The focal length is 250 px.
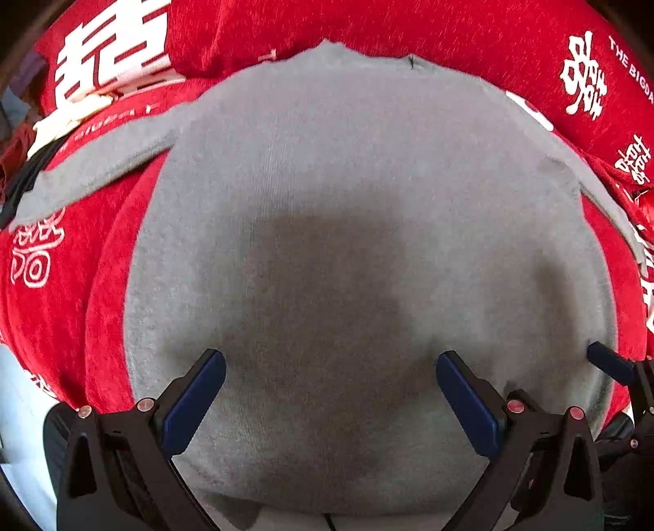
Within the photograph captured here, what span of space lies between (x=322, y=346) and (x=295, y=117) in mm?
170

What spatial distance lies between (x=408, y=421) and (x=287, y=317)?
77mm

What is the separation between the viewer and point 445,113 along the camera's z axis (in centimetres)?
17.7

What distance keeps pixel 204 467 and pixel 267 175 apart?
174 mm

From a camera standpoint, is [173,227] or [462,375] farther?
[173,227]

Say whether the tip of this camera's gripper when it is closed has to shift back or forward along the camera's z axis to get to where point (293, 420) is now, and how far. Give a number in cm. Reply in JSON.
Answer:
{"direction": "back", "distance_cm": 2.9}

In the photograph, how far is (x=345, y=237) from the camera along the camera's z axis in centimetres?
13.1

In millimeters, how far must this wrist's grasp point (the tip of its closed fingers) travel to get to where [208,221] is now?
98

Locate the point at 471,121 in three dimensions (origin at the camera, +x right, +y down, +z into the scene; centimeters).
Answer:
(13.6, -14.7, 17.6)

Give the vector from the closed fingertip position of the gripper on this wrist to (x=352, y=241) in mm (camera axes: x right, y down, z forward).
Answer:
(13, -54, 0)

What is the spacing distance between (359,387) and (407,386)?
0.075 feet

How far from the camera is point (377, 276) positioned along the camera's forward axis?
0.405 ft

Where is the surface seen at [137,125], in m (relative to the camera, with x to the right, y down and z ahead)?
(-0.235, -0.188, 0.202)

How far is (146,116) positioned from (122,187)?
0.512 feet

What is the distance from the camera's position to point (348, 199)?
5.52 inches

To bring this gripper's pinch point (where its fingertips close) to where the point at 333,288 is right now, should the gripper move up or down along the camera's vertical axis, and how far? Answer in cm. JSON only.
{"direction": "up", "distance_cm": 3.0}

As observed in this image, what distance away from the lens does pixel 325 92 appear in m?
0.19

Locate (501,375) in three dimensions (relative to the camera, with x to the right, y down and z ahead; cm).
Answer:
(9.2, 5.2, 10.3)

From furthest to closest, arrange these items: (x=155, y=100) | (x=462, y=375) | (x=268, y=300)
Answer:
(x=155, y=100), (x=268, y=300), (x=462, y=375)

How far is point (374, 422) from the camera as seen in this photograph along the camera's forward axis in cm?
10.1

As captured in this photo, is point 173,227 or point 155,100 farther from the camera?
point 155,100

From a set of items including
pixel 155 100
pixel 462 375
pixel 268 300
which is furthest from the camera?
pixel 155 100

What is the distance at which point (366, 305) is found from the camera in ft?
0.39

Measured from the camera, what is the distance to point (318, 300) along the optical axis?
120 mm

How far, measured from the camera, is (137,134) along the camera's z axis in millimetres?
191

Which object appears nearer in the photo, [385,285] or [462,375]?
[462,375]

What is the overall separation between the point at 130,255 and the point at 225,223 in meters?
0.07
